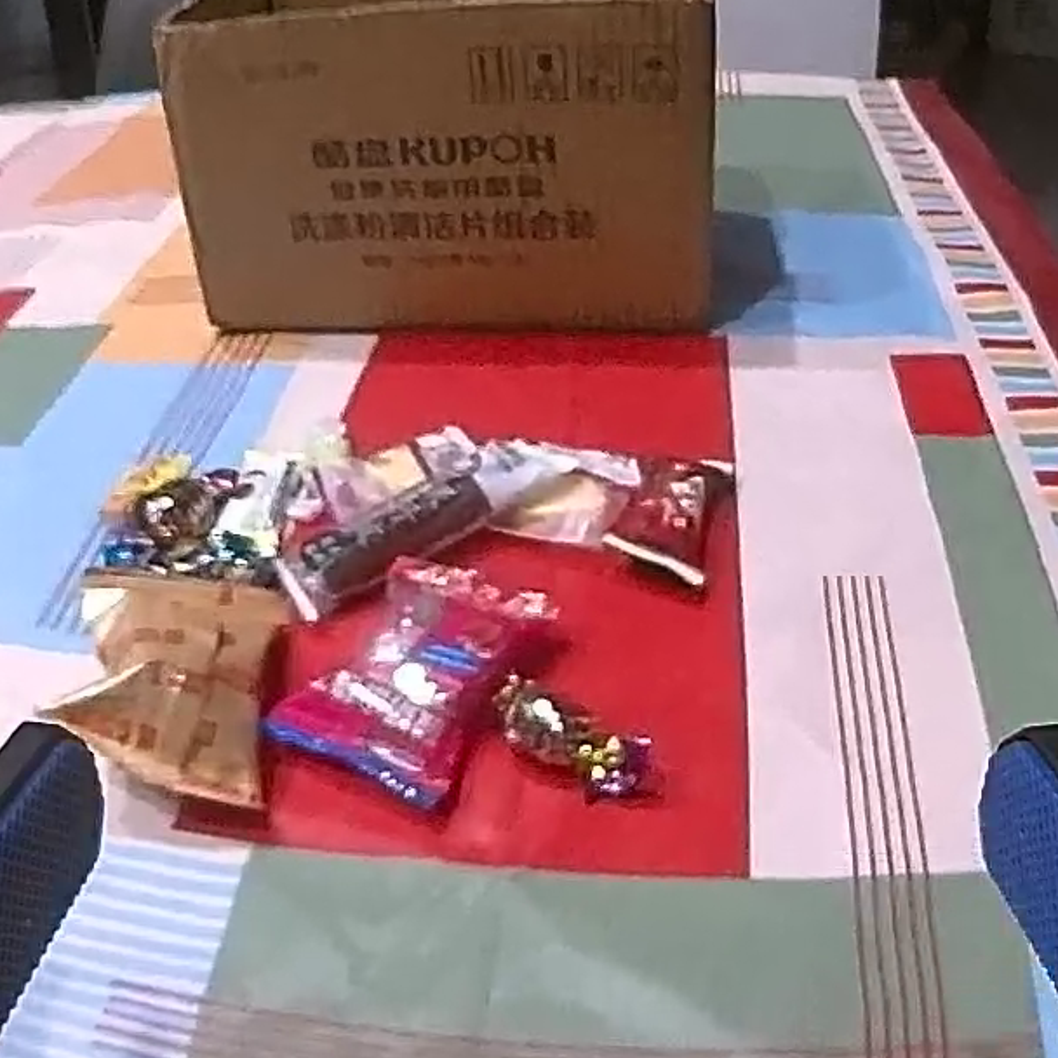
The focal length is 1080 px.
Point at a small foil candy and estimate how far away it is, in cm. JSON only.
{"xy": [616, 763], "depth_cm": 27.2}
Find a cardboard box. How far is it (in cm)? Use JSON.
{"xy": [472, 134], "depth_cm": 42.4}
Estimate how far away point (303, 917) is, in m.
0.25
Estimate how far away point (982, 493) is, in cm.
37.2
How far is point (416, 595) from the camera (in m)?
0.32
